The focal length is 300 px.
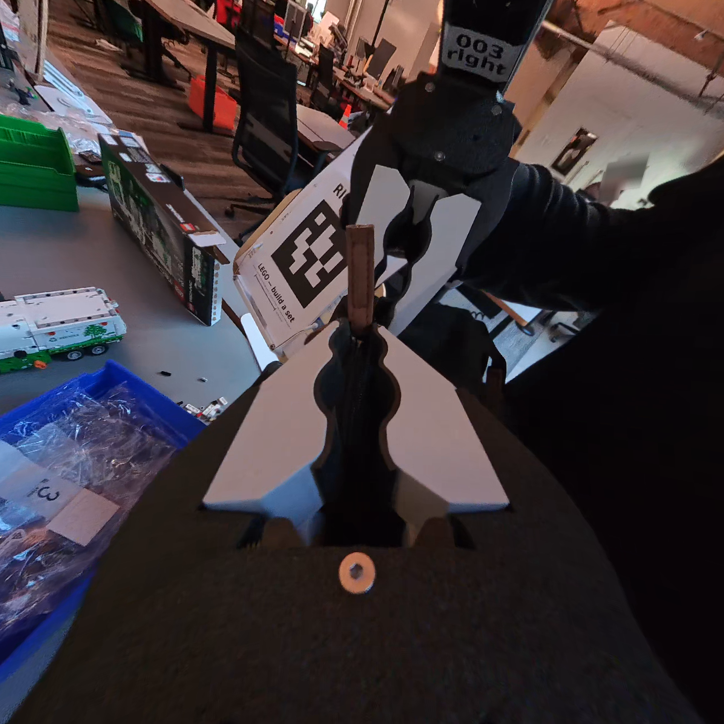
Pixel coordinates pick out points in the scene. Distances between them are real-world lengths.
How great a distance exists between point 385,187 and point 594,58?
23.741 feet

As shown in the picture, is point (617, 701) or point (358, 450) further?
point (358, 450)

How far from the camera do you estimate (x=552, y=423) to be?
25.0 cm

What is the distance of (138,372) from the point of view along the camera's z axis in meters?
0.551

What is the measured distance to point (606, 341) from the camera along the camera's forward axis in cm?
24.8

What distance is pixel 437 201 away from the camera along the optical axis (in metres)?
0.174

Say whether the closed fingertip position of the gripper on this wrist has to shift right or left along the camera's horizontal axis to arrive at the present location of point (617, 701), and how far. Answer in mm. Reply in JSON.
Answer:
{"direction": "right", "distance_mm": 32}

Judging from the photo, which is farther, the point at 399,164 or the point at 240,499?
the point at 399,164

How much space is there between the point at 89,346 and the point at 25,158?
625mm

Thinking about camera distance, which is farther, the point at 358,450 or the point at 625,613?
the point at 358,450

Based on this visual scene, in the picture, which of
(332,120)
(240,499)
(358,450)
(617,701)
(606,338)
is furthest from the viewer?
(332,120)

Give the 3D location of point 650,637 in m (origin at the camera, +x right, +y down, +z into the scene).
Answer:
(0.152, 0.145, 0.160)

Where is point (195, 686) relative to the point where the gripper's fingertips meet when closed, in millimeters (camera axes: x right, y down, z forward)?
(-21, 56, -114)

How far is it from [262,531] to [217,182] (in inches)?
123.70

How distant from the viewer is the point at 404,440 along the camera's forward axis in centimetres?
7.9

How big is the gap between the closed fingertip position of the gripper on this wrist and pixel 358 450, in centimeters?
5.9

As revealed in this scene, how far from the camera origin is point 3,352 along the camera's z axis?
0.433 metres

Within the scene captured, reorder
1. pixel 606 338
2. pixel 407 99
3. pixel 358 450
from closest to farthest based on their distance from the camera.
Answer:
pixel 358 450
pixel 407 99
pixel 606 338

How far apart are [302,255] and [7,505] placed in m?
0.517

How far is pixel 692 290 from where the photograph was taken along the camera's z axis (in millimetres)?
207

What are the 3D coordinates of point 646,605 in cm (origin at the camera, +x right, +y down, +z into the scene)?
(15.4, 13.1, 16.4)

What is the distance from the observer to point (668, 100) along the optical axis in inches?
171.71

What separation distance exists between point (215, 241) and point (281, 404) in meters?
0.593

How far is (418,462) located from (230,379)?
616mm

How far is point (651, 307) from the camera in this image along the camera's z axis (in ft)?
0.756

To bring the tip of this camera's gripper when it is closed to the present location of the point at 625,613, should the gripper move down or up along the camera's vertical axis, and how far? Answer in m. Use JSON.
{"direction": "down", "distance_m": 0.055}

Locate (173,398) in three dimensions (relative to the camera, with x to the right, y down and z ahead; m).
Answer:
(-0.340, 0.066, 0.548)
